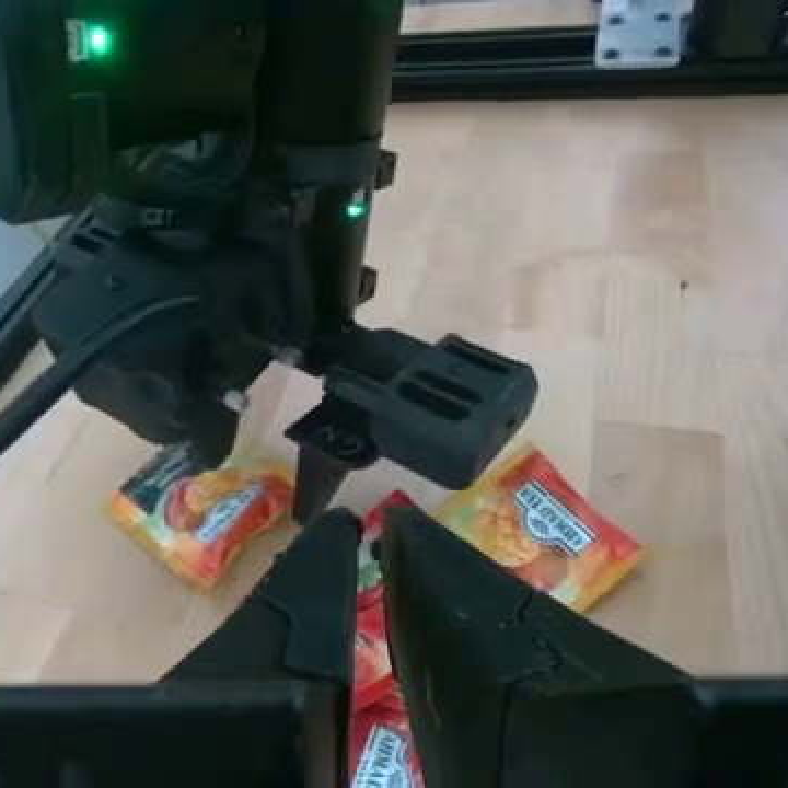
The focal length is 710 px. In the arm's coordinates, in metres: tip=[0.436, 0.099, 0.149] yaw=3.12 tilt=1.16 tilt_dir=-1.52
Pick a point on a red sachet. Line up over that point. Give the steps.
Red sachet: pixel (386, 743)
Where the gripper would land: below the picture
Gap right in the picture: about -0.004 m
Gap up in the picture: about 0.018 m
Picture right, in the arm's axes = (cos(yaw), sin(yaw)) = (cos(3.12), sin(3.12)) = (-1.000, 0.022)
Picture up, in the arm's axes = (-sin(yaw), cos(yaw)) = (-0.022, -1.000)
Move = gap right * picture right + gap up * picture up = -0.004 * (-1.000, 0.022) + 0.018 * (-0.022, -1.000) = (0.004, -0.018) m
Goal = tip + move = (0.436, 0.099) + (0.004, -0.018) = (0.440, 0.081) m
Length of the move = sqrt(0.004^2 + (-0.018)^2) = 0.018 m
Already lined up (within 0.02 m)? 0.018 < 0.02, so yes
